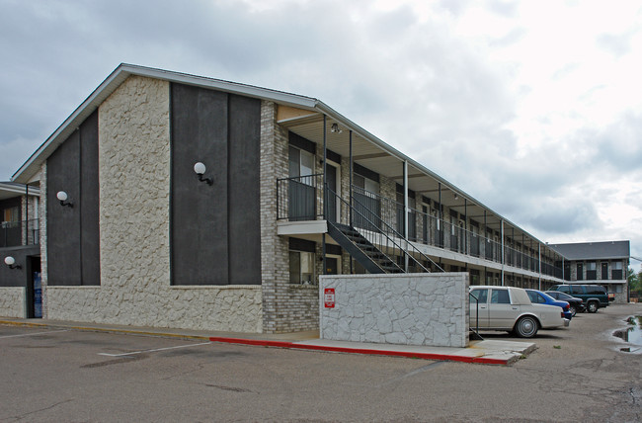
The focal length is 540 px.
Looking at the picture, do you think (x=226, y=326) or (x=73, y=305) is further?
(x=73, y=305)

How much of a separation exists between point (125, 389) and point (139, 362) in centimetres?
269

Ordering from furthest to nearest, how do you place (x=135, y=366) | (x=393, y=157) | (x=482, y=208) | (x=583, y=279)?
1. (x=583, y=279)
2. (x=482, y=208)
3. (x=393, y=157)
4. (x=135, y=366)

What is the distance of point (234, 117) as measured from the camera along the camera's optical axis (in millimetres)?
15430

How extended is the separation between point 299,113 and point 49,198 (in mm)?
12043

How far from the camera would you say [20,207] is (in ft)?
83.0

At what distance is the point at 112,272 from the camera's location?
18.1m

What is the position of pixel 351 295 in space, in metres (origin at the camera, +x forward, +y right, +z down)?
(12.60, 0.70, 1.95)

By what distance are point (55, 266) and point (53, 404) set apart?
15037mm

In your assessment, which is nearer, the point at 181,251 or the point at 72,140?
the point at 181,251

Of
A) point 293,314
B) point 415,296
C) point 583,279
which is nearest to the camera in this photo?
point 415,296

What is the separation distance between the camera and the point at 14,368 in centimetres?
940

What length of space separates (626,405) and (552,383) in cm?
141

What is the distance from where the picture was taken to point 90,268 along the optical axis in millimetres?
18906

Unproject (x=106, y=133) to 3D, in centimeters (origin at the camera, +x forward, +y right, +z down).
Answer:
(1877, -749, -270)

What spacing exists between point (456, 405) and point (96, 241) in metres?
15.6

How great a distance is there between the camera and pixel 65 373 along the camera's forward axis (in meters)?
8.87

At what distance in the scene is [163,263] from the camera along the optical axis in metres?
16.7

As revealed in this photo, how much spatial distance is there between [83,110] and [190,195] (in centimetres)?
613

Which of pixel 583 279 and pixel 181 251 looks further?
pixel 583 279

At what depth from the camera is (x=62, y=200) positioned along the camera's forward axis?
1961 cm

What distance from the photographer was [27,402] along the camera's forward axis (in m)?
6.74

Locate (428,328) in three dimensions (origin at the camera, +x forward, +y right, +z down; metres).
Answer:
(11.48, 2.28, 2.49)
